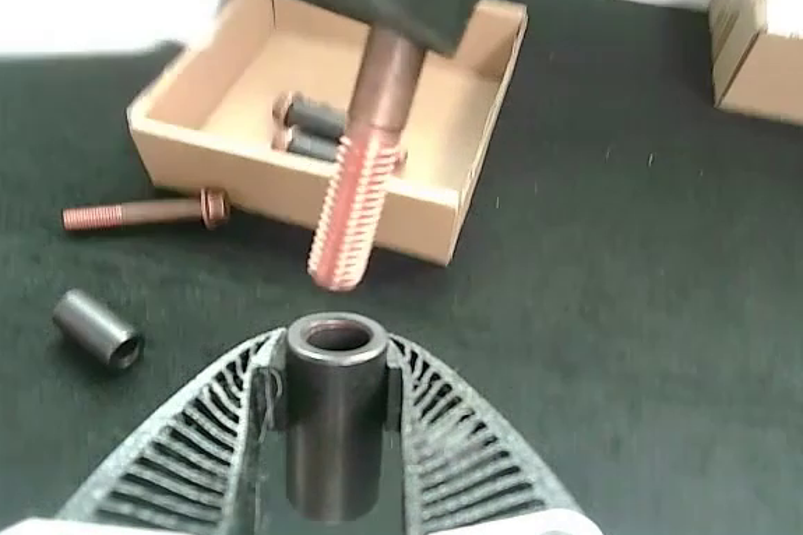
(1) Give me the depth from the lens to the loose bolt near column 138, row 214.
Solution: 30.1 centimetres
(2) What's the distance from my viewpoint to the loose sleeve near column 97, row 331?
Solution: 25.0 centimetres
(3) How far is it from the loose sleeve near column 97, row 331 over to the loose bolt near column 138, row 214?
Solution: 7.0 centimetres
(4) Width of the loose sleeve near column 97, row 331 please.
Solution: 1.9 centimetres
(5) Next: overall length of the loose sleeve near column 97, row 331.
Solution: 3.9 centimetres
